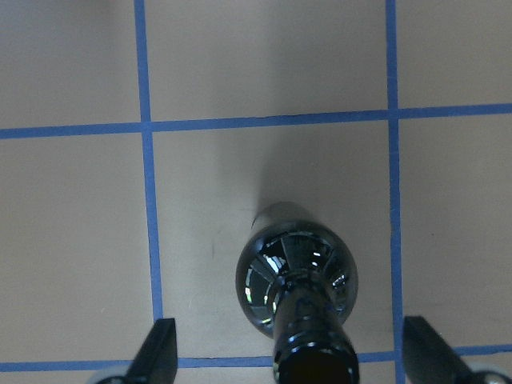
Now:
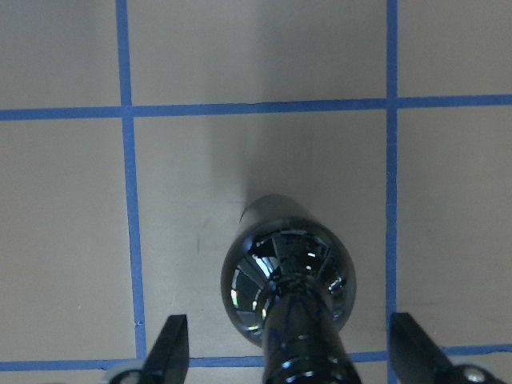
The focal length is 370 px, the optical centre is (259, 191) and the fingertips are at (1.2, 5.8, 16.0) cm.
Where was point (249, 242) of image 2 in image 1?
[260, 243]
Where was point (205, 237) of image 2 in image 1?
[219, 242]
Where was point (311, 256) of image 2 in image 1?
[317, 255]
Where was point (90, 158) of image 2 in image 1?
[111, 171]
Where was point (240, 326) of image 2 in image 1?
[254, 320]
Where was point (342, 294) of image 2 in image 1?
[344, 289]
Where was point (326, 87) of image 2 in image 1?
[330, 100]
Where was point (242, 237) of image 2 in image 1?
[253, 239]
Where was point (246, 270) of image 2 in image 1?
[258, 268]
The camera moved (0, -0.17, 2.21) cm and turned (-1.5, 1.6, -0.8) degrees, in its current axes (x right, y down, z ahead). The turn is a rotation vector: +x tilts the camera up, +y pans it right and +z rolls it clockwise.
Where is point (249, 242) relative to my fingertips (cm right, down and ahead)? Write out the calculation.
Match in image 1: (260, 243)
Lens distortion: small
Corrected for the turn = (260, 243) rotated by (1.5, -1.6, 0.8) degrees = (249, 233)
Parallax in y = 233 - 242 = -9 px, too small to triangulate
Depth: about 20.3 cm
Right of the camera = (x - centre x) * depth / focal length = (249 - 259) * 20.3 / 370 = -0.5 cm
Down from the camera = (y - centre y) * depth / focal length = (242 - 191) * 20.3 / 370 = 2.8 cm
Offset = (right, down, depth) - fingertips = (-0.5, 2.8, 20.3) - (1.2, 5.8, 16.0) = (-1.7, -3.0, 4.3) cm
Is that point where the fingertips would close? no
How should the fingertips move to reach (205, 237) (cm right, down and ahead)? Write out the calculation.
Match in image 1: (219, 242)
Lens distortion: small
Corrected for the turn = (219, 242) rotated by (1.5, -1.6, 0.8) degrees = (208, 232)
Parallax in y = 232 - 237 = -5 px, too small to triangulate
Depth: about 34.5 cm
Right of the camera = (x - centre x) * depth / focal length = (205 - 259) * 34.5 / 370 = -5.0 cm
Down from the camera = (y - centre y) * depth / focal length = (237 - 191) * 34.5 / 370 = 4.3 cm
Offset = (right, down, depth) - fingertips = (-5.0, 4.3, 34.5) - (1.2, 5.8, 16.0) = (-6.2, -1.5, 18.5) cm
Is that point where the fingertips would close? no
